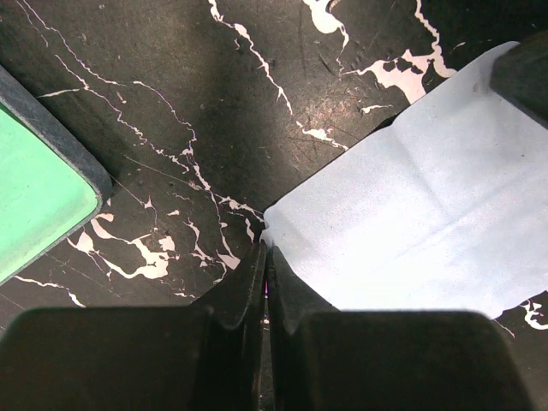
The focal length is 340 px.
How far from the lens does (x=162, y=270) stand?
0.150m

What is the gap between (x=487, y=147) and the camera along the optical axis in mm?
137

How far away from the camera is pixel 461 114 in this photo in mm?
129

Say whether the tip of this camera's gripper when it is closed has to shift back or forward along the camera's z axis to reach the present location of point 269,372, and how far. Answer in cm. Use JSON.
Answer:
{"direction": "forward", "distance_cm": 4.3}

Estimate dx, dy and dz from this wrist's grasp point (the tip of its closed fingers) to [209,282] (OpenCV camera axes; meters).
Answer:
(-0.025, 0.016, 0.007)

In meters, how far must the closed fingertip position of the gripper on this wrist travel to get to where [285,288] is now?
0.058

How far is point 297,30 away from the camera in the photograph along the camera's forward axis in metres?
0.111

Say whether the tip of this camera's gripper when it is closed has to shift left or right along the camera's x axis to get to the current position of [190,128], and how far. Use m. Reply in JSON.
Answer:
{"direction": "left", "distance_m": 0.026}

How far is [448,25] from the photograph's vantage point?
0.375 feet

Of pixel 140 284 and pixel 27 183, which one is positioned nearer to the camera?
pixel 27 183

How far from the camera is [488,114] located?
0.427 feet

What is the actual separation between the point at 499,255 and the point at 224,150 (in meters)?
0.144

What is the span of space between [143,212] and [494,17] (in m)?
0.147

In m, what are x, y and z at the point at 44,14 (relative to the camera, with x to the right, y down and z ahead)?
(-0.069, -0.059, 0.102)

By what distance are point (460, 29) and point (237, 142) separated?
8.7 centimetres

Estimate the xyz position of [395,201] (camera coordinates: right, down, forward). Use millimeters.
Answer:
(55, -3, 145)

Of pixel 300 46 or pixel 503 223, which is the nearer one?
pixel 300 46

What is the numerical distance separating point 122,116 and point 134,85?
0.012 meters

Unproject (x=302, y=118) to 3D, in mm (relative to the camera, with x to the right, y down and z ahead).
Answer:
(13, -33, 125)

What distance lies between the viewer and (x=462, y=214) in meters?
0.151

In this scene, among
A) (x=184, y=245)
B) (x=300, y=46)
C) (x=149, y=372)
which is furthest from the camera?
(x=184, y=245)

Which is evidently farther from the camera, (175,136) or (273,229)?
(273,229)

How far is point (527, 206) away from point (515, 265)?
3.5 centimetres

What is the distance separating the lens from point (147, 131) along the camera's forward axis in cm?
12.2

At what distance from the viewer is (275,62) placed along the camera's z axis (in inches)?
4.52

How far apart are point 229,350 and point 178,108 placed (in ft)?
0.310

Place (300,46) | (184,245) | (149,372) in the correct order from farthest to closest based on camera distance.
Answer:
(184,245), (300,46), (149,372)
